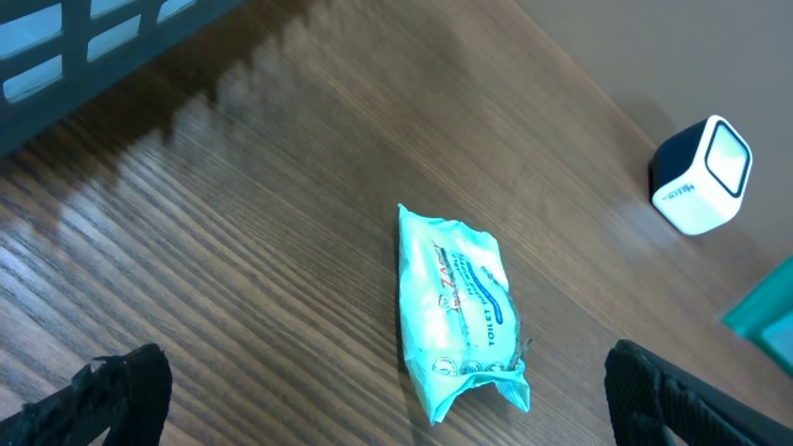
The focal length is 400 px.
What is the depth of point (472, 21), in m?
0.442
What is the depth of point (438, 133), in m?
0.324
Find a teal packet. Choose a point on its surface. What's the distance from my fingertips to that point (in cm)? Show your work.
Where the fingertips would meet: pixel (394, 366), depth ~ 9.5 cm
Teal packet: pixel (461, 321), depth ~ 20.7 cm
Forward = object depth - fingertip depth = 20.7 - 9.5 = 11.2 cm
Right of the fingertips ~ 3.4 cm
Down from the fingertips ~ 1.7 cm
Straight-line distance = sqrt(forward**2 + right**2 + down**2) = sqrt(11.2**2 + 3.4**2 + 1.7**2) = 11.8 cm
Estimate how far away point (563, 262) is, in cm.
34.4
